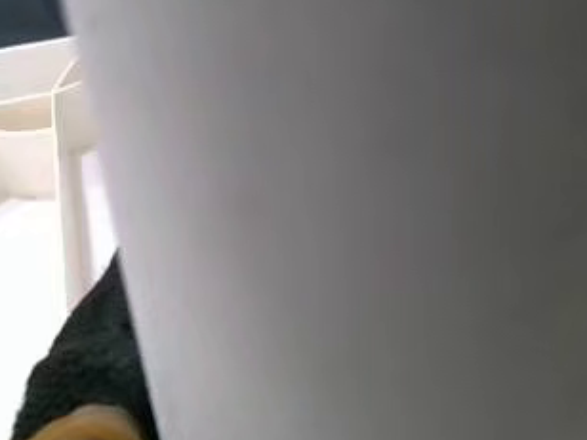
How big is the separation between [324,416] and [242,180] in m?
0.019

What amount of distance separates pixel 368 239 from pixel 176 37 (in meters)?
0.017

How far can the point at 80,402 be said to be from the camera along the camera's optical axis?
0.071m

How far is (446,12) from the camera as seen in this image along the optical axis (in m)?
0.039

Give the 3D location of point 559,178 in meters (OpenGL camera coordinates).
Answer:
(0.015, 0.002, -0.043)

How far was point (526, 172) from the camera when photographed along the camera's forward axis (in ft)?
0.141

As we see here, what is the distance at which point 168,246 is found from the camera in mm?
55

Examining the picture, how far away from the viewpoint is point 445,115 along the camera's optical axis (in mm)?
42

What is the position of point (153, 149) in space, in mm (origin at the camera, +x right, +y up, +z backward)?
(-9, 5, -51)

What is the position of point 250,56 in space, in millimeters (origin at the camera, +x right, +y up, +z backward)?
(-2, 9, -43)

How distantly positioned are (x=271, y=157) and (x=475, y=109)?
1.2 cm

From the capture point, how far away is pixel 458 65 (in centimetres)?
4.0

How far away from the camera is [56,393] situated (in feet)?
0.235

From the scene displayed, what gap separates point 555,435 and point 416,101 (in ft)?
0.091

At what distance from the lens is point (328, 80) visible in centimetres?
4.2

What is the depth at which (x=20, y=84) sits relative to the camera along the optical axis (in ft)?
1.081
